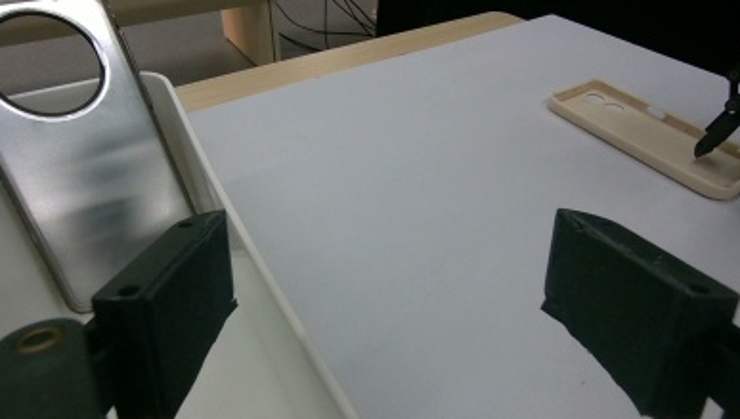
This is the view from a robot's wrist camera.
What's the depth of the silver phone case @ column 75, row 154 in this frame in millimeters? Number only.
215
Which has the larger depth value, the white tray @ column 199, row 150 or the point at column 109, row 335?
white tray @ column 199, row 150
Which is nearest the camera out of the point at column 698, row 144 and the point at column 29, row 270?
point at column 29, row 270
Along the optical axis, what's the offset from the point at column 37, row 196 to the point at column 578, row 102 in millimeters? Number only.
211
